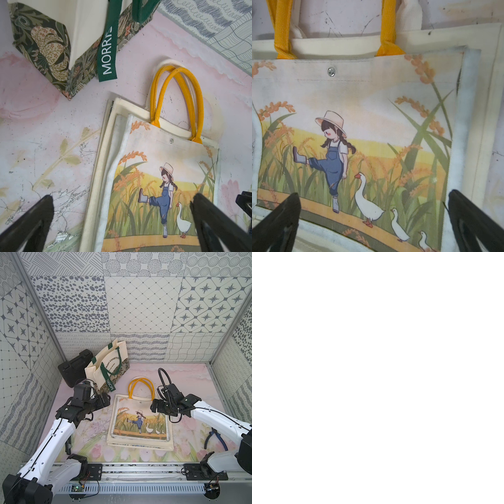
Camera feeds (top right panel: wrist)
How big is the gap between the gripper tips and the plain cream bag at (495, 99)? 14.8 centimetres
